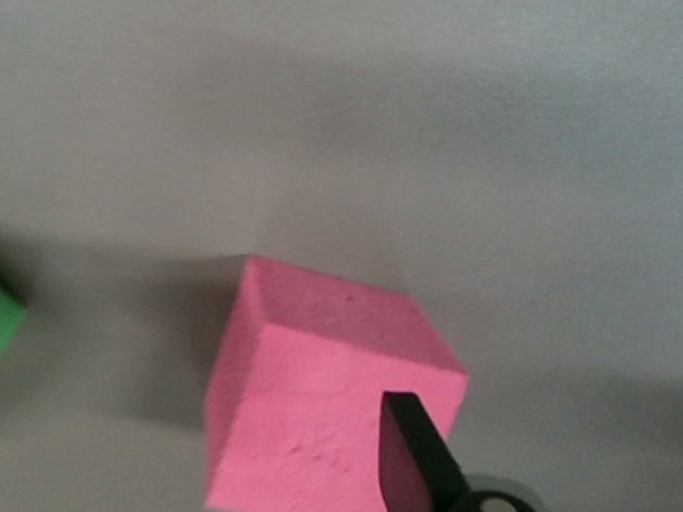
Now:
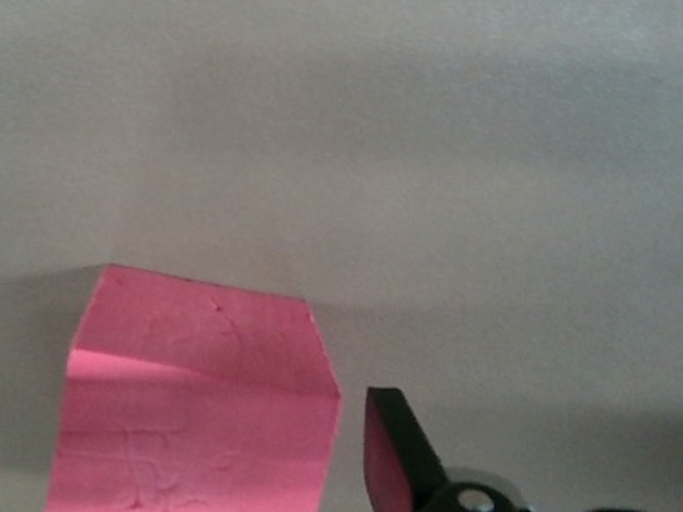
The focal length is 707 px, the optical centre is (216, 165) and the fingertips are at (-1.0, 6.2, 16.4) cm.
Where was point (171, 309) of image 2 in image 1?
[316, 296]
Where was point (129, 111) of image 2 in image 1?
[280, 125]
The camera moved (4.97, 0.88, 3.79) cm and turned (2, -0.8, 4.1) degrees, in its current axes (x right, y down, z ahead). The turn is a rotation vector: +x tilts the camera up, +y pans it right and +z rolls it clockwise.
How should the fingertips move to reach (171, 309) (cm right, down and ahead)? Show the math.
Same point in image 1: (316, 296)
Lens distortion: small
Corrected for the turn = (316, 296) rotated by (-2, 0.8, -4.1) degrees = (337, 314)
Disparity in x = 337 − 171 = 166 px
Pixels from centre = 337 − 216 = 121 px
Depth = (focal length × move right − pixels from centre × move ahead) ÷ disparity = (707 × 4.97 − 121 × 3.79) ÷ 166 = (3513.79 − 458.59) ÷ 166 = 3055.2 ÷ 166 = 18.4 cm
Right of the camera = (x − centre x) × depth ÷ focal length = (171 − 216) × 18.4 ÷ 707 = -1.2 cm
Down from the camera = (y − centre y) × depth ÷ focal length = (309 − 165) × 18.4 ÷ 707 = 3.7 cm
Offset = (right, down, depth) − fingertips = (-1.2, 3.7, 18.4) − (-1.0, 6.2, 16.4) = (-0.2, -2.5, 2.0) cm
Between the fingers? no
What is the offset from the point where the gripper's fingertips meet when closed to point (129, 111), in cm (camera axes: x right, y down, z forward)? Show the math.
Same point in image 1: (280, 125)
Lens distortion: small
Corrected for the turn = (280, 125) rotated by (-2, 0.8, -4.1) degrees = (288, 145)
Disparity in x = 288 − 129 = 159 px
Pixels from centre = 288 − 216 = 72 px
Depth = (focal length × move right − pixels from centre × move ahead) ÷ disparity = (707 × 4.97 − 72 × 3.79) ÷ 159 = (3513.79 − 272.88) ÷ 159 = 3240.91 ÷ 159 = 20.4 cm
Right of the camera = (x − centre x) × depth ÷ focal length = (129 − 216) × 20.4 ÷ 707 = -2.5 cm
Down from the camera = (y − centre y) × depth ÷ focal length = (111 − 165) × 20.4 ÷ 707 = -1.6 cm
Offset = (right, down, depth) − fingertips = (-2.5, -1.6, 20.4) − (-1.0, 6.2, 16.4) = (-1.5, -7.8, 4.0) cm
Between the fingers? no
